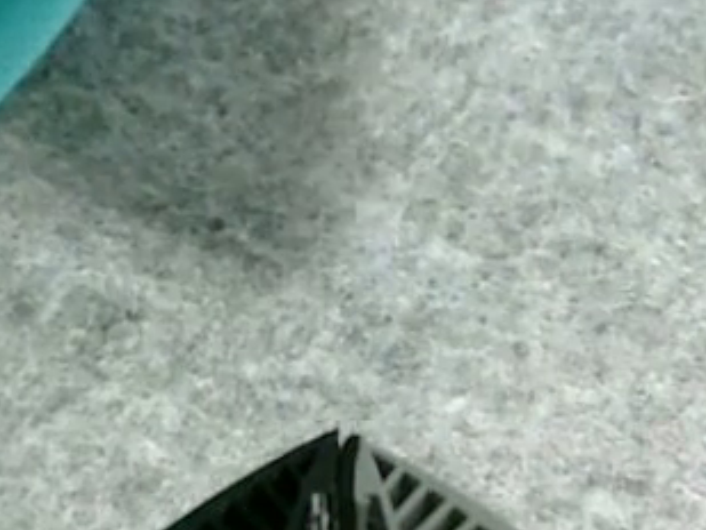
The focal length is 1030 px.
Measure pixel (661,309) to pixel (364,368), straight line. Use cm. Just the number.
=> 4.2
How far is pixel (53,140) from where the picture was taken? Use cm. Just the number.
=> 13.8
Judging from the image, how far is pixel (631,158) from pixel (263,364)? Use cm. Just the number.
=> 5.8
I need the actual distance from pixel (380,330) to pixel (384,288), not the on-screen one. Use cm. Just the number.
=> 0.6
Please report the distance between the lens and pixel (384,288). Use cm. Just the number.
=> 14.2
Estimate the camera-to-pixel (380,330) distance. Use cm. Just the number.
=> 14.4
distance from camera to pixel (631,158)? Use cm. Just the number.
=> 13.7
